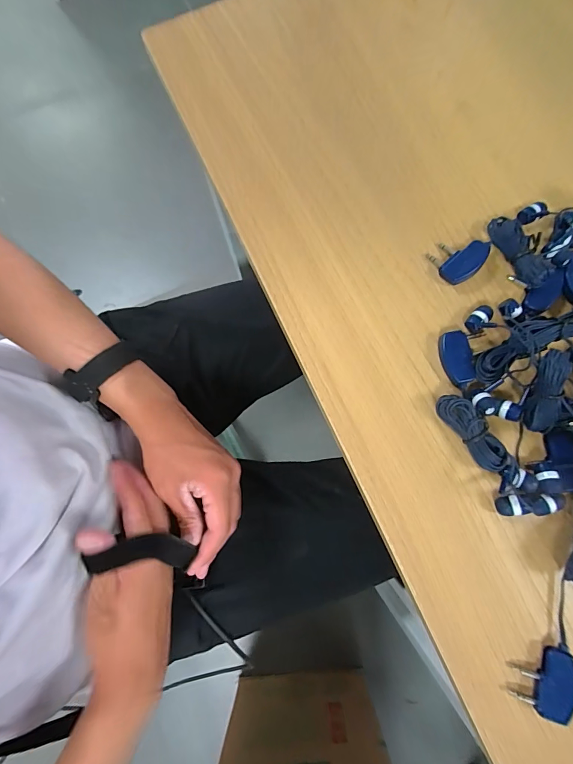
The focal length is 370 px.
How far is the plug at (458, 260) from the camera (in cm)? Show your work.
Endpoints: (425, 255), (489, 255)
Real span ≈ 4.5 cm
Span in the image = 489 - 425 = 64 px
Distance from the camera = focal length · real span / span in the image = 370 · 4.5 / 64 = 26.0 cm
